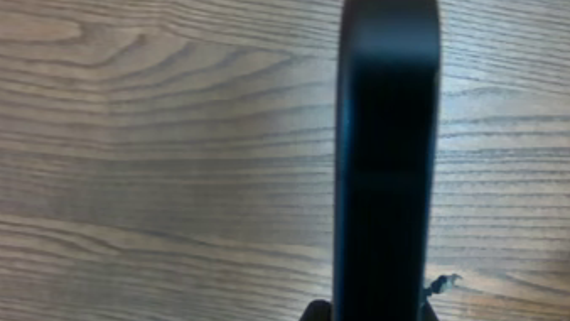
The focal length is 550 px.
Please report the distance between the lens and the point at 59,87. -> roughly 35.3 cm
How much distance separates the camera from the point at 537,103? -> roughly 34.2 cm
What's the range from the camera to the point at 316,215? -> roughly 35.2 cm
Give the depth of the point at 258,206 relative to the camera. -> roughly 35.3 cm
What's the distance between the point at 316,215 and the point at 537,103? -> roughly 16.2 cm
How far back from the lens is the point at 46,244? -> roughly 35.9 cm
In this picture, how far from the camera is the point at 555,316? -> roughly 35.1 cm
